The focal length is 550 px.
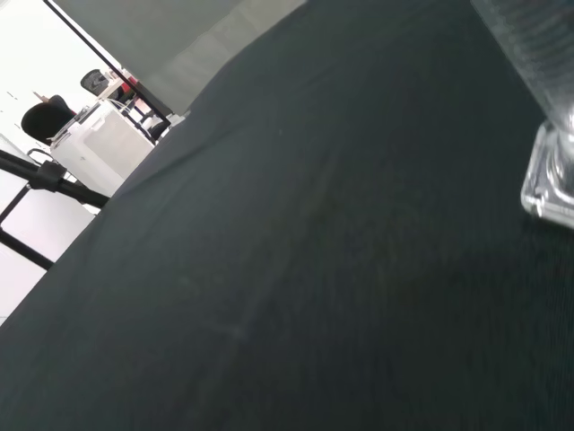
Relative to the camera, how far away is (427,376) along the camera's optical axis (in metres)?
0.15

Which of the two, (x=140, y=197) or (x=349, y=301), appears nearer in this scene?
(x=349, y=301)

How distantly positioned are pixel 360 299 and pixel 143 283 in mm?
224

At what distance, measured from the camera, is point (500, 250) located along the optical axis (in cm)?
17.0

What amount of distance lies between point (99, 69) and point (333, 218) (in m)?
7.49

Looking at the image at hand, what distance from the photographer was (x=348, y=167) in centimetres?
29.0

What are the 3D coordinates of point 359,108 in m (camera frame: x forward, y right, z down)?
(0.339, 0.043, -0.067)

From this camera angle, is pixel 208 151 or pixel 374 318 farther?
pixel 208 151

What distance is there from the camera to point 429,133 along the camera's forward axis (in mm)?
255

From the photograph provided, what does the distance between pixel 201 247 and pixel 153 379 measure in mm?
107

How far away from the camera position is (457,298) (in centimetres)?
16.8

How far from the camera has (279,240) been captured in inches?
11.18

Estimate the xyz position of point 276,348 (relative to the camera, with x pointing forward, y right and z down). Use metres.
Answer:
(0.215, -0.005, 0.052)

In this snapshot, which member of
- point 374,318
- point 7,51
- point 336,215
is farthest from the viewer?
point 7,51

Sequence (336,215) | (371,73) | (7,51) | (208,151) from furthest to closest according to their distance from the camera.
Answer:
(7,51)
(208,151)
(371,73)
(336,215)

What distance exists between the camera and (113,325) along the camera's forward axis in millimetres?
365

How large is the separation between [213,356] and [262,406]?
0.180 ft

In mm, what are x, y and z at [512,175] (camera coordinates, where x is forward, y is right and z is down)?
(191, 77, -14)

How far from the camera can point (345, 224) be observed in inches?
9.74

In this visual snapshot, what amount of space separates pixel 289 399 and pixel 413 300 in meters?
0.05

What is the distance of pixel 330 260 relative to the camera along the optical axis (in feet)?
0.77

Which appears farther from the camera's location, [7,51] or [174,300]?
[7,51]

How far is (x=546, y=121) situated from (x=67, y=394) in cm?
29.8
